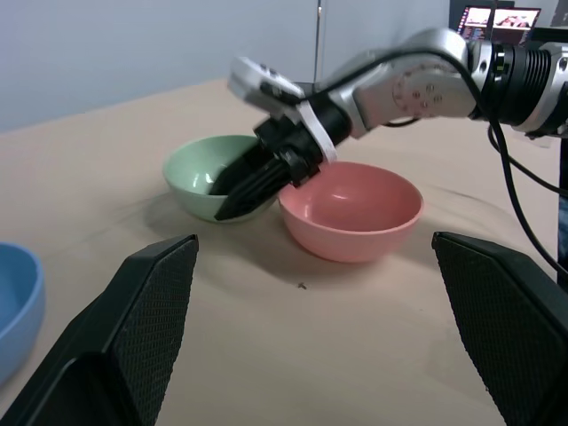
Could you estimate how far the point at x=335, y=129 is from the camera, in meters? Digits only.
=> 0.30
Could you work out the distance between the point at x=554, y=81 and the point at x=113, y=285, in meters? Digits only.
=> 0.32
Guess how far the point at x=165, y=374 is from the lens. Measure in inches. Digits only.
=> 3
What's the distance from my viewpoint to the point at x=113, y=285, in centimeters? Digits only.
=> 7
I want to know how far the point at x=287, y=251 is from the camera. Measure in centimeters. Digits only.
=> 32
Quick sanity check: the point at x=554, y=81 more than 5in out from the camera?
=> Yes
